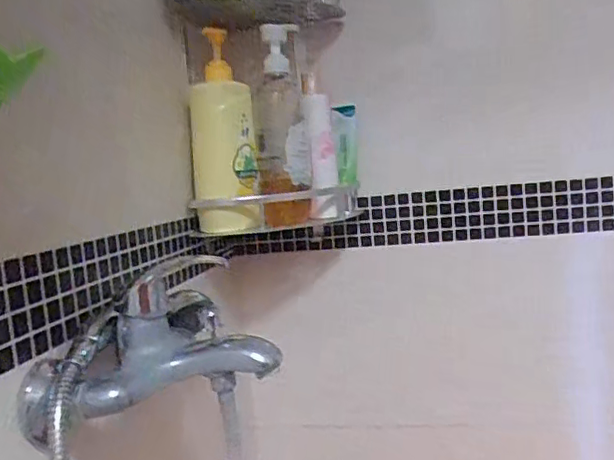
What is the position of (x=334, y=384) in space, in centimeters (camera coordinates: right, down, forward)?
(4.6, 25.6, 97.7)

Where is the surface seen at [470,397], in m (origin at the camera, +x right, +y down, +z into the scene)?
(0.265, 0.271, 0.954)

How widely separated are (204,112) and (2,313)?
40.1 cm

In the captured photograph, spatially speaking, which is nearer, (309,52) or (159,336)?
(159,336)

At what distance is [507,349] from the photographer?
932mm

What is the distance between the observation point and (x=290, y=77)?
80.9cm

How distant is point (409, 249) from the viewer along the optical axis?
936 mm

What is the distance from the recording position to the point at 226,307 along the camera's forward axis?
96.4 cm

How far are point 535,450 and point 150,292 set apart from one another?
726mm

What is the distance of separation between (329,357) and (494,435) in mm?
294

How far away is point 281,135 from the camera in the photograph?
814mm

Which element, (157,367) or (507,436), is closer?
(157,367)

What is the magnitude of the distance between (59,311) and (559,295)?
0.718 m

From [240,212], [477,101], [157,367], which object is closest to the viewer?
[157,367]

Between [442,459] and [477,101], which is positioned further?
[477,101]

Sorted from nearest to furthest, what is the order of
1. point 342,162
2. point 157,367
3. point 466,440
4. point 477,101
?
point 157,367 → point 342,162 → point 466,440 → point 477,101

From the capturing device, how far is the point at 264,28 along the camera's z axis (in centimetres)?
77.3

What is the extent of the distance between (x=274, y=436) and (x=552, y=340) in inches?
18.59

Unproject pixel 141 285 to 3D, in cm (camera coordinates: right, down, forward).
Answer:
(-14.7, 4.9, 52.2)

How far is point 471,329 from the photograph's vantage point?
3.081 ft

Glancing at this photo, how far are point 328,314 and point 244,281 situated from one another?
0.489ft

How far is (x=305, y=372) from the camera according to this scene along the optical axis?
97.8cm

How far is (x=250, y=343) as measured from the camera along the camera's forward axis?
51.9cm
